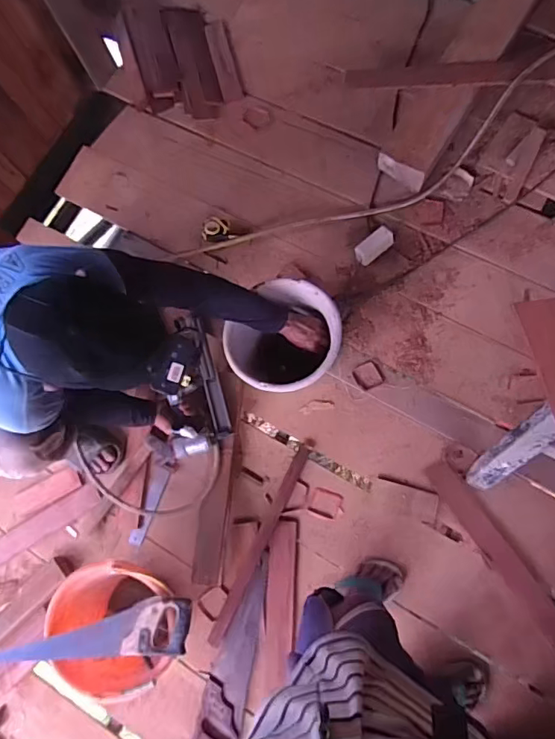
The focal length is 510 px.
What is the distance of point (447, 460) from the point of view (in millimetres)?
1257

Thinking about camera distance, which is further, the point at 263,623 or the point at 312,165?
the point at 312,165

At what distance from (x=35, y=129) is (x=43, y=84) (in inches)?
4.92

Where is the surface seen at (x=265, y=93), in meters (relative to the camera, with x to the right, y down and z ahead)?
(-0.037, -0.826, 1.526)

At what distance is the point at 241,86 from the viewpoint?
1.538m

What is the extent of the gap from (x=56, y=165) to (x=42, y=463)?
1.015m

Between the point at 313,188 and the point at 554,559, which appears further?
the point at 313,188

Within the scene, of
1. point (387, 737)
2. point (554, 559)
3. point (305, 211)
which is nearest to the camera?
point (387, 737)

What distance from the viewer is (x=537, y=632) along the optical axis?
3.767ft

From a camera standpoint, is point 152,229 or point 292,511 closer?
point 292,511

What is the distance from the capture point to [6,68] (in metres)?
1.347

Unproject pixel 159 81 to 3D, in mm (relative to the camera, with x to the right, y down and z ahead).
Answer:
(-360, -878, 1556)

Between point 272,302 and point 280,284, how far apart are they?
50 millimetres

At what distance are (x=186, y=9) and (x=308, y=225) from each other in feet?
2.688

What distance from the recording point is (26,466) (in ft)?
3.318

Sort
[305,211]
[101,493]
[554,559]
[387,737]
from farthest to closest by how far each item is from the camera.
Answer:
1. [305,211]
2. [101,493]
3. [554,559]
4. [387,737]

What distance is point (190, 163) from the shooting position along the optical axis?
152.4 cm

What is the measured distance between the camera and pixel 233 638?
1239mm

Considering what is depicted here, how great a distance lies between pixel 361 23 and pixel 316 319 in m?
0.940

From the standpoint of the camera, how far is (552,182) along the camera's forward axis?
1.333 metres

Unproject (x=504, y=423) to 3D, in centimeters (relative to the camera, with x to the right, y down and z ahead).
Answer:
(55.7, 13.3, 125.2)

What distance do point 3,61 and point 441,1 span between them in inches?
46.93

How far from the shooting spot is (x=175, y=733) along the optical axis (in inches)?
47.42
